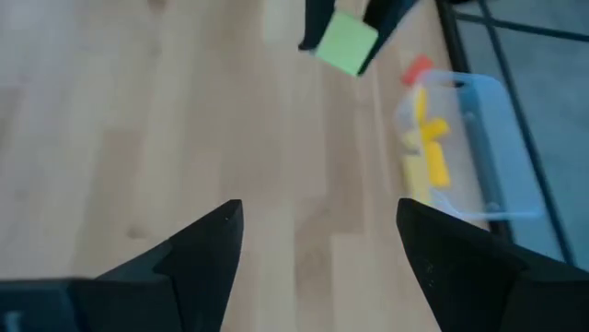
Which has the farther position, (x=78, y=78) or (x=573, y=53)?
(x=573, y=53)

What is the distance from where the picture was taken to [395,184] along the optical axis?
423 mm

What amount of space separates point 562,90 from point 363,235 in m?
2.333

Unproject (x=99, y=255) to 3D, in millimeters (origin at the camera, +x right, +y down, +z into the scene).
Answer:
(-210, 97, 313)

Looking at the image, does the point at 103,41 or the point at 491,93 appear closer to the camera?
the point at 103,41

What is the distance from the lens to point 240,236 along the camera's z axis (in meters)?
0.102

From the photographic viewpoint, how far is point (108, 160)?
13.58 inches

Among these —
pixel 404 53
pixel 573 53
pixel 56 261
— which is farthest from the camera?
pixel 573 53

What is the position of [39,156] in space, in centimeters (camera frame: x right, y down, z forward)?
(-29.0, -1.0, 32.9)

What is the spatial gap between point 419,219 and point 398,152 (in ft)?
1.230

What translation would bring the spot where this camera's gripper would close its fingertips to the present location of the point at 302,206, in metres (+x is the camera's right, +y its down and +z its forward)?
(-0.002, 0.034, 0.272)

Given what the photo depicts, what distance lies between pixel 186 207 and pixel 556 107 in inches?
93.14

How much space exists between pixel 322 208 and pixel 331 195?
2.4 cm

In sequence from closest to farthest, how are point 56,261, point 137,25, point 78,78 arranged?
point 56,261, point 78,78, point 137,25

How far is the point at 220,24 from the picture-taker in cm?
44.4

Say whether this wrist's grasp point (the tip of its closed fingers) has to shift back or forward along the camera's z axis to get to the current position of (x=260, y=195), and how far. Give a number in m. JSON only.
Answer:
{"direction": "forward", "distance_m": 0.265}

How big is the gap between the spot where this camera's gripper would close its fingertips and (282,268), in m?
0.265

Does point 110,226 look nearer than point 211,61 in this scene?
Yes

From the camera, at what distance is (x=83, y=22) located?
1.292ft

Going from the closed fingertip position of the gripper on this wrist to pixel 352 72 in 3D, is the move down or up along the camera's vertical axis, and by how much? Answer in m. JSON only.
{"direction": "up", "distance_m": 0.081}

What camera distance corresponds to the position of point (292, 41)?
1.524 ft

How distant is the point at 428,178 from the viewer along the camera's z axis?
0.400m

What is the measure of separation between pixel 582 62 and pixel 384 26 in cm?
279.2

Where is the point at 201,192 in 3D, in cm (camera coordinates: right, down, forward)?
(-11.5, 3.2, 35.8)

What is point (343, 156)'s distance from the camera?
1.375ft

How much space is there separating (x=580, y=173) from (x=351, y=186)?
2.032 m

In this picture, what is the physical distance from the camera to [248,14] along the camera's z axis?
46.3 centimetres
